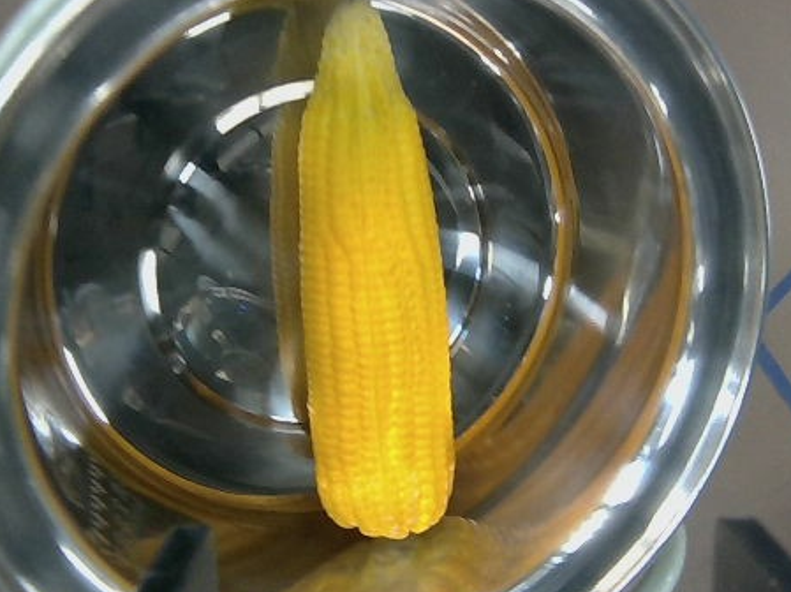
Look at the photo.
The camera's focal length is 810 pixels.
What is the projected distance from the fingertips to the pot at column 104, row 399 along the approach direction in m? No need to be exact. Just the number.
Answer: 0.11
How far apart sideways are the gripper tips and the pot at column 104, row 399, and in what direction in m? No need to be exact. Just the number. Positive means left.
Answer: 0.11
